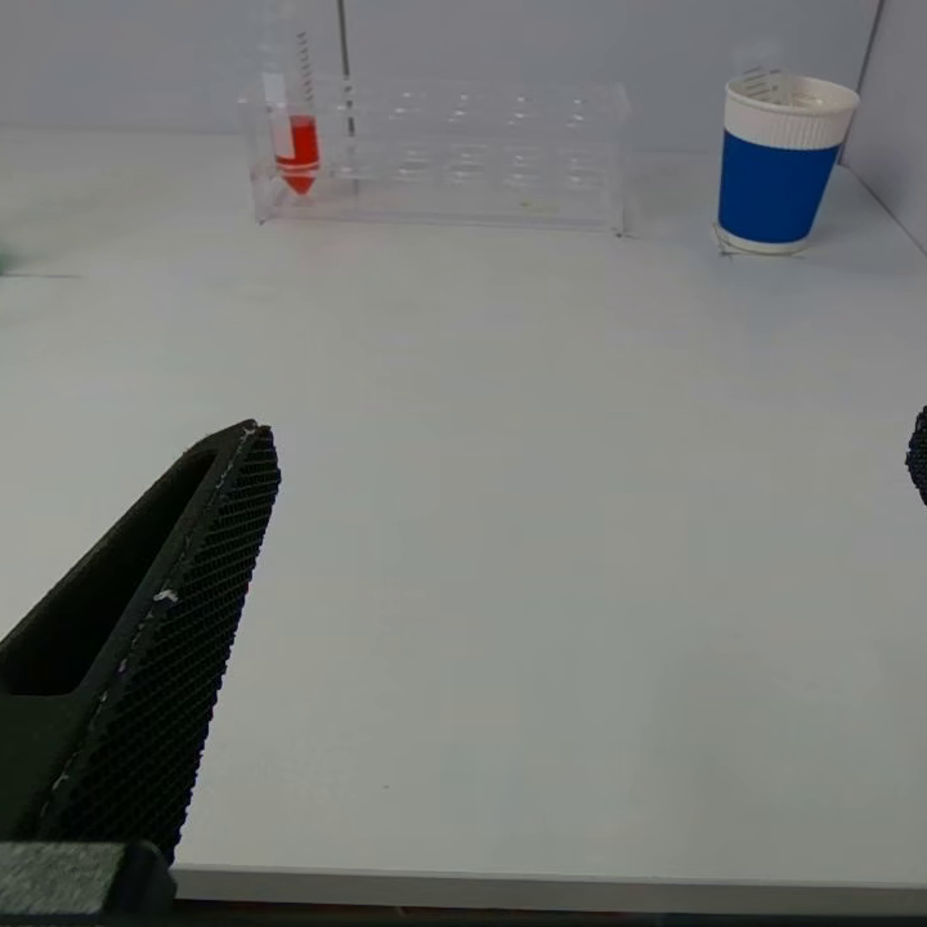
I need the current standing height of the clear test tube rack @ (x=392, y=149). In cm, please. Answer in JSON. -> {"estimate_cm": 7.1}
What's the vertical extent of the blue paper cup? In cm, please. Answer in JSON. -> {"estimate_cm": 8.9}
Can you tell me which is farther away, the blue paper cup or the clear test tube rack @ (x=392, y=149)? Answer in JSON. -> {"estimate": "clear test tube rack"}
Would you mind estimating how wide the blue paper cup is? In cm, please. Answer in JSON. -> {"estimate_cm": 6.4}
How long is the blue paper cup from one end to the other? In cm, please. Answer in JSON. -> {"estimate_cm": 10.9}
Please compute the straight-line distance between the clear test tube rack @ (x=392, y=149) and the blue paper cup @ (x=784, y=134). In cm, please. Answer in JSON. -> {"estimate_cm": 24.9}
